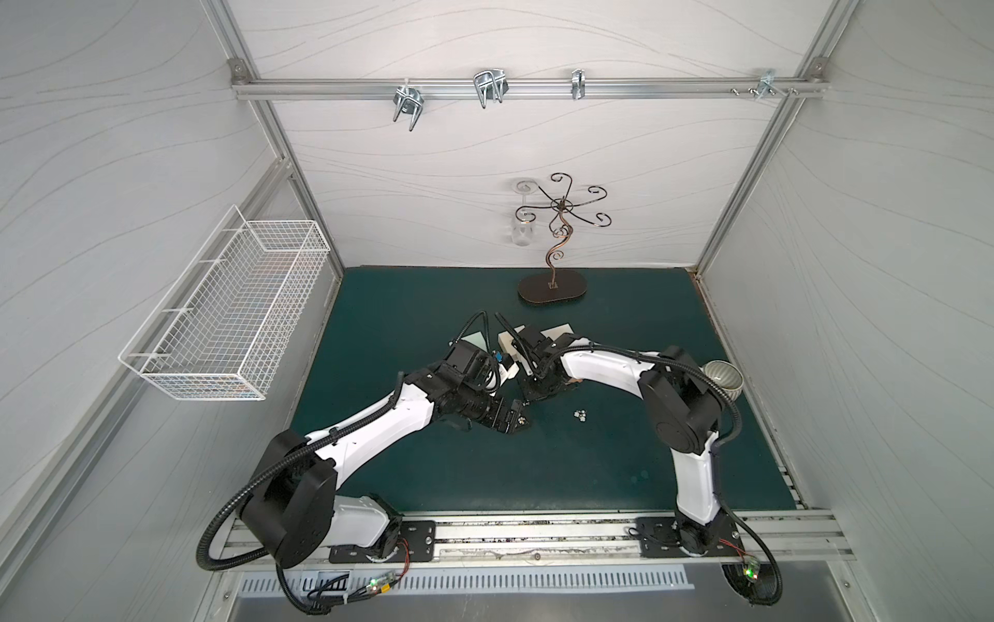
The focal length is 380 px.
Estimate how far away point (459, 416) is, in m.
0.71
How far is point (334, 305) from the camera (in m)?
1.15
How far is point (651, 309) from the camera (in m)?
1.16
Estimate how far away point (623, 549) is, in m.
0.74
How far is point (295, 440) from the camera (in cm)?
44.3
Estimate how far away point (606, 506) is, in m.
0.80
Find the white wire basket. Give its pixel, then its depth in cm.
(268, 285), 76.0 cm
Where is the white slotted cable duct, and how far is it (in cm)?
(662, 579), 71.7 cm
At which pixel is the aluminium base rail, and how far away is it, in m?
(750, 536), 0.726 m
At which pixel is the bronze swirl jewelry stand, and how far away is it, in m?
(563, 220), 0.988 m
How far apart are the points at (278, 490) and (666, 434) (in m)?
0.51
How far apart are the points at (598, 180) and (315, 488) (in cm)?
90.5
